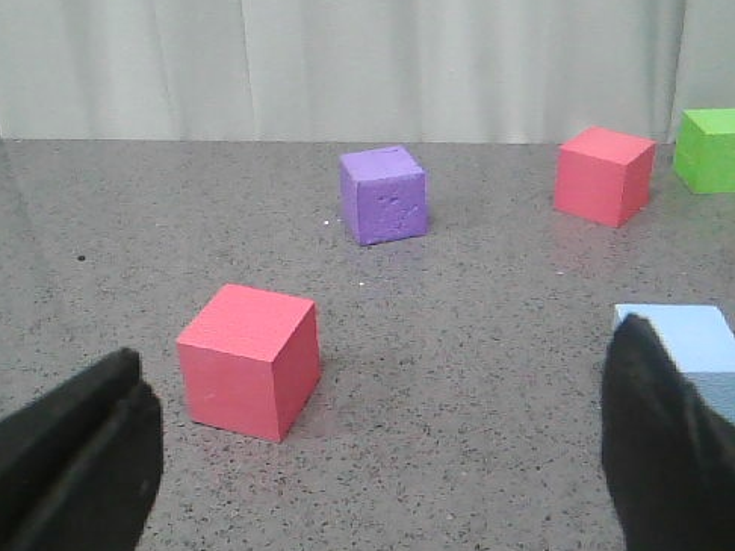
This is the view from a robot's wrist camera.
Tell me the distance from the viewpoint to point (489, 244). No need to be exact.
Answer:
0.61 meters
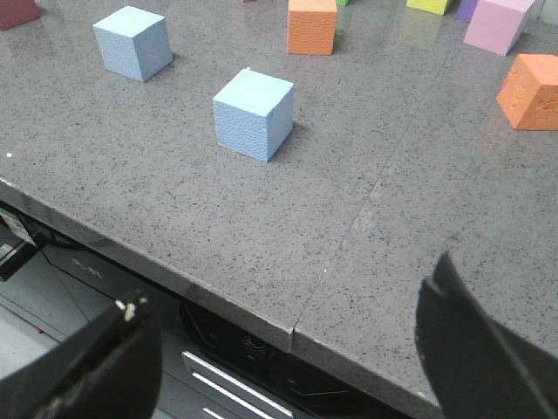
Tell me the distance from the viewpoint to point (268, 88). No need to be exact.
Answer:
0.42 meters
